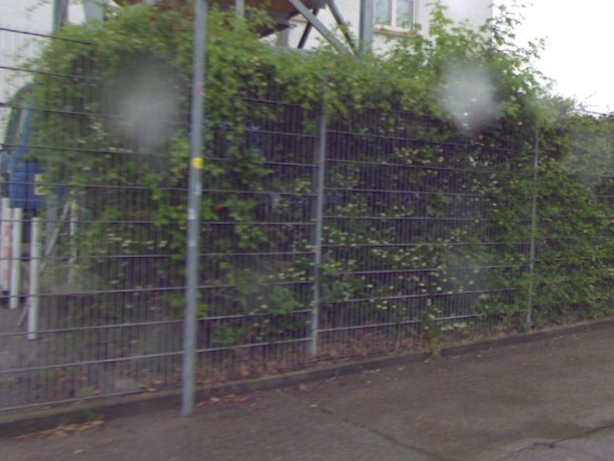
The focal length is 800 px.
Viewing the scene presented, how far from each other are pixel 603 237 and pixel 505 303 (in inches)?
65.7

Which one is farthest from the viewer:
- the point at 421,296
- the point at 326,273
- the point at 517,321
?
the point at 517,321

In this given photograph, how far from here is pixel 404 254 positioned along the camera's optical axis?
250 inches

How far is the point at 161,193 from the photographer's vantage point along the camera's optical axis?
512 cm

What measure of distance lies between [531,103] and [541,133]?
0.45 metres

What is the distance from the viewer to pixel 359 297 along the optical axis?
20.0 ft

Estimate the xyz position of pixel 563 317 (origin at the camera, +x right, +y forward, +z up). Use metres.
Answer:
(2.47, 7.65, -0.80)

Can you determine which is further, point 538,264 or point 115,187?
point 538,264

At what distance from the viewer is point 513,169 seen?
23.8 feet

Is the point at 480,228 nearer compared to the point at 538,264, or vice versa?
the point at 480,228

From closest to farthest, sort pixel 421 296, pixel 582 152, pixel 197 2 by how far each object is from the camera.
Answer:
1. pixel 197 2
2. pixel 421 296
3. pixel 582 152

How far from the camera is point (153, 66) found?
16.1ft

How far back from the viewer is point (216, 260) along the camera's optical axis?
17.6 feet

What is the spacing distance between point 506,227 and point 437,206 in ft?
3.04

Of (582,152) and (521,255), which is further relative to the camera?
(582,152)

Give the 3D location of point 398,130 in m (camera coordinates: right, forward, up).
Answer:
(0.74, 6.45, 0.78)

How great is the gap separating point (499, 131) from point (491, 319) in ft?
5.23

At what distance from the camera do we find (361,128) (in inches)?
238

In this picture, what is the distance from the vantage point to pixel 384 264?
254 inches

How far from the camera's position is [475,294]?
22.8 ft

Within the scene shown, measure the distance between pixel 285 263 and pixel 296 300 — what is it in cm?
28

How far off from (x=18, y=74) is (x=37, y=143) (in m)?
1.14

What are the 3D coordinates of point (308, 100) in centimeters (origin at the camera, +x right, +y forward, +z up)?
(1, 562, 88)
